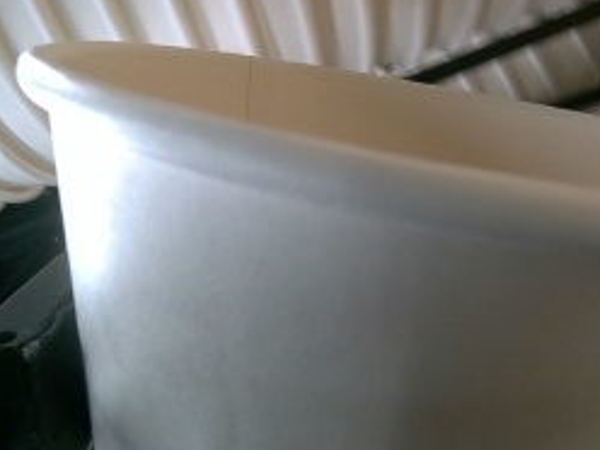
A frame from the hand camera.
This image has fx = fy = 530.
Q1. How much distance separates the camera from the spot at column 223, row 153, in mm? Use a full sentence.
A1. Along the camera's viewing axis, the spot at column 223, row 153 is 41 mm out.

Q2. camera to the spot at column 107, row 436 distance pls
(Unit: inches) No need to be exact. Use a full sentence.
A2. The range from the camera to the spot at column 107, row 436 is 3 in.

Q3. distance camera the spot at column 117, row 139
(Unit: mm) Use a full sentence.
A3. The spot at column 117, row 139 appears at a camera distance of 45 mm.

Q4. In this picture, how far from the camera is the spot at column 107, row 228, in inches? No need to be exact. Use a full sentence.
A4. The z-distance from the camera to the spot at column 107, row 228 is 2 in.

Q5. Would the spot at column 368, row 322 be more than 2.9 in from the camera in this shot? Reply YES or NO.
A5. NO

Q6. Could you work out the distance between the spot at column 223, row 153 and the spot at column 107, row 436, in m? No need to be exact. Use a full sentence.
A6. The distance of the spot at column 223, row 153 from the spot at column 107, row 436 is about 0.05 m.

